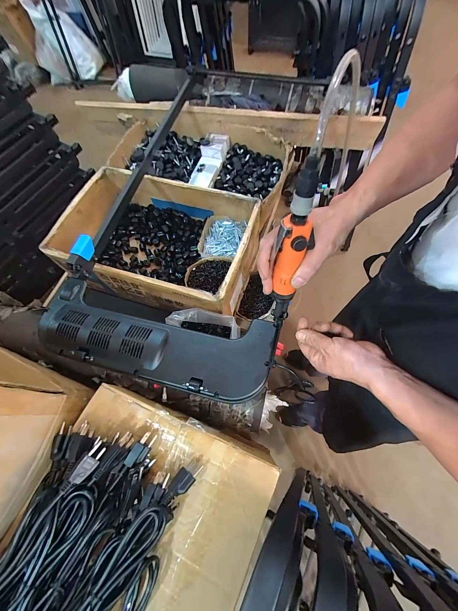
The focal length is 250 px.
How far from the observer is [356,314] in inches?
21.44

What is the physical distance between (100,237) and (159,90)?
951mm

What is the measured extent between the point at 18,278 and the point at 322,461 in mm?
1991

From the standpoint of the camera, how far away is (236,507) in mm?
341

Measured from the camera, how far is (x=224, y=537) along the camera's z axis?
32.7 centimetres

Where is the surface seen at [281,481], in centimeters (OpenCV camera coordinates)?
(23.9, 81.1, 105.1)

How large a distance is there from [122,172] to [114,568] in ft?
3.08

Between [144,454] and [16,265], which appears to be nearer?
[144,454]

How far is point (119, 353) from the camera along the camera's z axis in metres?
0.48

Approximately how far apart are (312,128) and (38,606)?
1.29 metres

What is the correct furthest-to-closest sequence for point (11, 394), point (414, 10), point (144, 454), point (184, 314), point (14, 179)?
1. point (14, 179)
2. point (414, 10)
3. point (184, 314)
4. point (144, 454)
5. point (11, 394)

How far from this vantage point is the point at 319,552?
306 mm

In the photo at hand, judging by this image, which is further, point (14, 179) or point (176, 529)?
point (14, 179)

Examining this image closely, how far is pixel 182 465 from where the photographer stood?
37.2cm

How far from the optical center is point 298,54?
901 millimetres

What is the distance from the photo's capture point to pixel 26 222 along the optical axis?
1.31 meters

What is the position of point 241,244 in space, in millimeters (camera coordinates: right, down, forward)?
(36, -152, 660)

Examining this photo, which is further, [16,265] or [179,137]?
[16,265]

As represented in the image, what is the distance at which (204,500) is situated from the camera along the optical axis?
34.9 centimetres

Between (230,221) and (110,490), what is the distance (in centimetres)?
74.4

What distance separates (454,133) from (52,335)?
2.429ft

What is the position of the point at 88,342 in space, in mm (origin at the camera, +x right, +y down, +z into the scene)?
(-277, 79, 493)

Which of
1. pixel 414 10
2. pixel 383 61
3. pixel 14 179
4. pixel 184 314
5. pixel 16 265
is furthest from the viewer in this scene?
pixel 16 265
